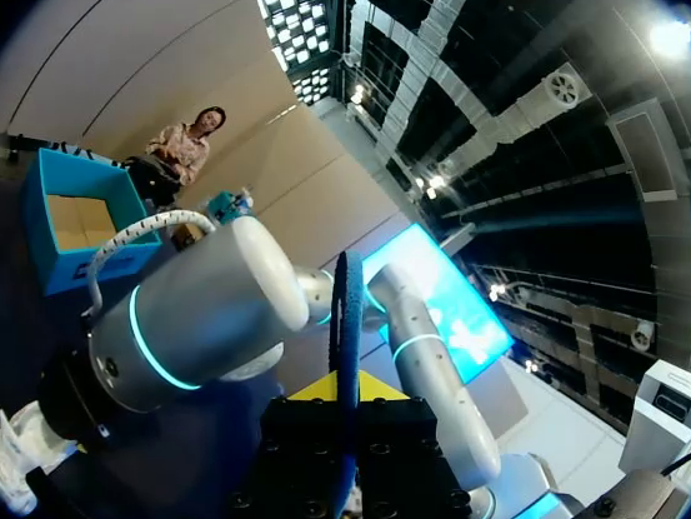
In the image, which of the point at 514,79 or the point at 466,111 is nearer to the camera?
the point at 514,79

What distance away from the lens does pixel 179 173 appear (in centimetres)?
158.5

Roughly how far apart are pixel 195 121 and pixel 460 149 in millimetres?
4306

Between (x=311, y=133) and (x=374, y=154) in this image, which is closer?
(x=311, y=133)

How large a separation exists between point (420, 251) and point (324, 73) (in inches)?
236.04

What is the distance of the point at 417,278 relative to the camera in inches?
64.16

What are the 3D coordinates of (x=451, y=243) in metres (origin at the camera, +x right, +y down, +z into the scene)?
(2.490, -0.397, 5.864)

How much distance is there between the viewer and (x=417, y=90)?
3.982 m

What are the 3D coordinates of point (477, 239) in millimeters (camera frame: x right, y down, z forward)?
(3191, -507, 5817)

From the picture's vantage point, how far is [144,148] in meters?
1.687

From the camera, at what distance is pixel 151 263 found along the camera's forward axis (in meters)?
0.706

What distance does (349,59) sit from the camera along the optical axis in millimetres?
4757

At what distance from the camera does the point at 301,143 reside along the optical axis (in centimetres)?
240.3

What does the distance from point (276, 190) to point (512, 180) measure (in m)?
3.843

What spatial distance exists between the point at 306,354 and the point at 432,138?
469.6 centimetres

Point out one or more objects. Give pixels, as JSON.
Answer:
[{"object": "insole", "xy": [344, 327]}]

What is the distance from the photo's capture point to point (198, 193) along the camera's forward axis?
2.418 m

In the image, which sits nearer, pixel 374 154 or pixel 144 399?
pixel 144 399
